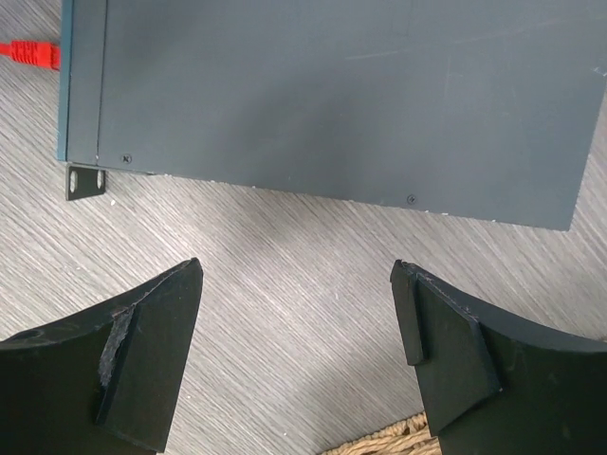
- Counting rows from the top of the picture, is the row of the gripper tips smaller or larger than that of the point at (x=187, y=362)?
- The row number is smaller for the gripper tips.
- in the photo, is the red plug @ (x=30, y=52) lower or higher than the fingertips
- In the photo, the red plug @ (x=30, y=52) appears higher than the fingertips.
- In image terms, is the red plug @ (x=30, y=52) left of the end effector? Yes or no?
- yes
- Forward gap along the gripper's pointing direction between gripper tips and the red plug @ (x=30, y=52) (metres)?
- The approach-axis offset between the TCP and the red plug @ (x=30, y=52) is 0.118 metres.
